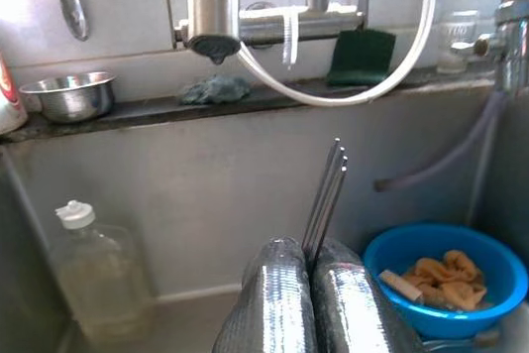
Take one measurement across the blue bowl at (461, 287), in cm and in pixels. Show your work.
Real size ~ 14.7 cm
Opposite edges: (412, 225), (491, 325)
Size in the image = sqrt((491 - 412)**2 + (325 - 225)**2) = 127 px
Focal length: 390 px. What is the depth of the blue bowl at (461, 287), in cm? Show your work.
Depth = focal length * real size / size in the image = 390 * 14.7 / 127 = 45.1 cm
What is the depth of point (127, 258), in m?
0.40
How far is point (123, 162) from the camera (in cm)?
39.1
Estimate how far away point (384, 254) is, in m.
0.48
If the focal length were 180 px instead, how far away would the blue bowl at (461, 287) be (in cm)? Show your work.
Depth = focal length * real size / size in the image = 180 * 14.7 / 127 = 20.8 cm
